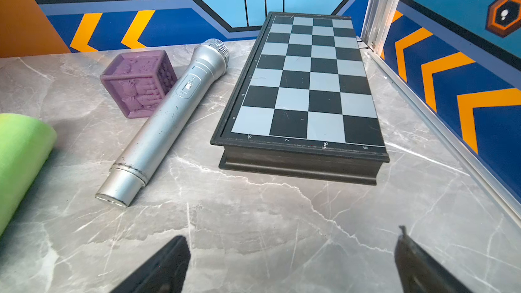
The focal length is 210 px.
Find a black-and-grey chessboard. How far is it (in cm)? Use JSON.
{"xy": [307, 80], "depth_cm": 25.6}
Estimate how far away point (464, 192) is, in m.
0.202
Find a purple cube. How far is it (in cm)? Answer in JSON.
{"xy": [138, 86], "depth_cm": 23.6}
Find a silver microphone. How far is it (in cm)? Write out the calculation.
Location: (168, 119)
Edge pixels: (110, 202), (223, 43)
Size in pixels = √((223 - 110)² + (202 - 43)²) = 195 px
Actual size ≈ 22.3 cm
Depth = focal length × actual size / size in pixels = 210 × 22.3 / 195 = 24.0 cm
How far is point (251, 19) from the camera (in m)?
0.411
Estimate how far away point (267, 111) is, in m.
0.218
